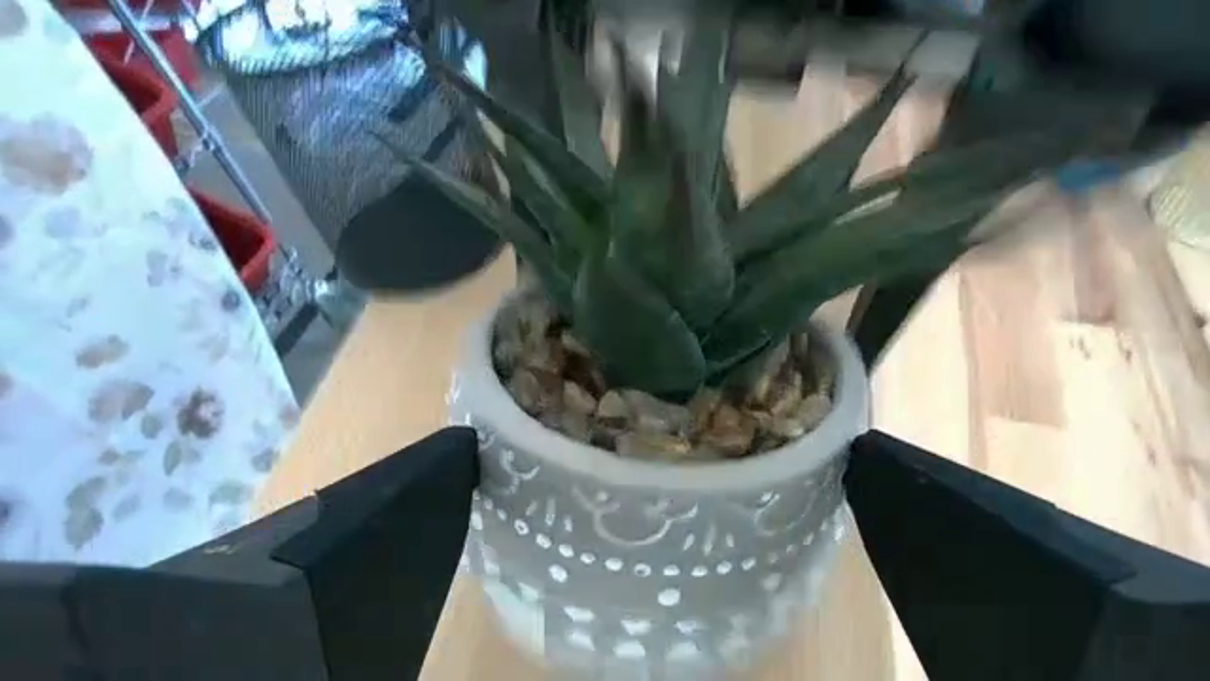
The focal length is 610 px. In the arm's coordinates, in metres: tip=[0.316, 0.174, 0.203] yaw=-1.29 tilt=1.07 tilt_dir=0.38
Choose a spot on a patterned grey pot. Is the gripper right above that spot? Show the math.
Patterned grey pot: pixel (660, 511)
Where the gripper would land: (666, 453)
Error right in the picture ≈ -0.001 m
Error up in the picture ≈ -0.015 m
Picture right, in the arm's axes = (cos(yaw), sin(yaw)) = (cos(-1.29), sin(-1.29)) = (0.277, -0.961)
Picture up, in the arm's axes = (-sin(yaw), cos(yaw)) = (0.961, 0.277)
Move = error right × picture right + error up × picture up = -0.001 × (0.277, -0.961) + (-0.015) × (0.961, 0.277) = (-0.015, -0.003) m
Goal = tip + move = (0.316, 0.174) + (-0.015, -0.003) = (0.301, 0.171) m
Length of the move = √((-0.015)² + (-0.003)²) = 0.015 m
Lined up (within 0.02 m)? 0.015 < 0.02, so yes
